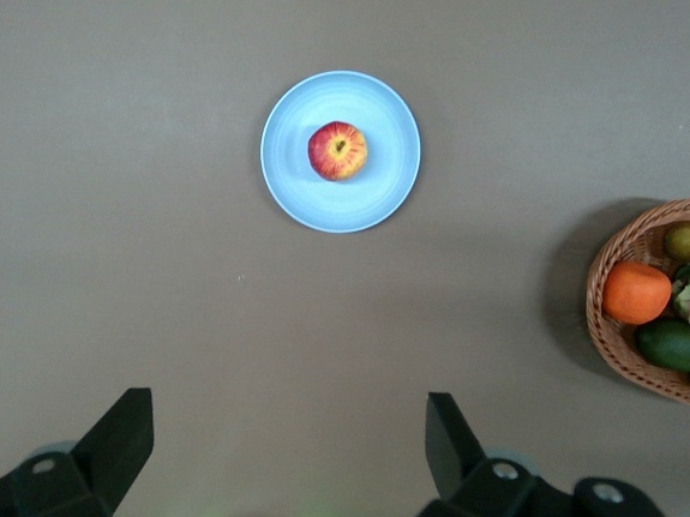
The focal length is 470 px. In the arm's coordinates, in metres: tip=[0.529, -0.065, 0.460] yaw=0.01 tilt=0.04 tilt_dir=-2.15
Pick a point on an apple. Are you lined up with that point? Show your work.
Apple: at (339, 151)
Going straight down, the gripper lands at: (320, 247)
Error right in the image ≈ 0.025 m
Error up in the image ≈ 0.121 m
Image right, in the arm's axes = (cos(yaw), sin(yaw)) = (cos(0.01), sin(0.01)) = (1.000, 0.010)
Image up, in the arm's axes = (-sin(yaw), cos(yaw)) = (-0.010, 1.000)
Move = error right × image right + error up × image up = 0.025 × (1.000, 0.010) + 0.121 × (-0.010, 1.000) = (0.024, 0.121) m
New position = tip + move = (0.529, -0.065) + (0.024, 0.121) = (0.553, 0.056) m
Distance to move = √(0.024² + 0.121²) = 0.123 m
Lined up (within 0.02 m)? 0.123 ≥ 0.02, so no
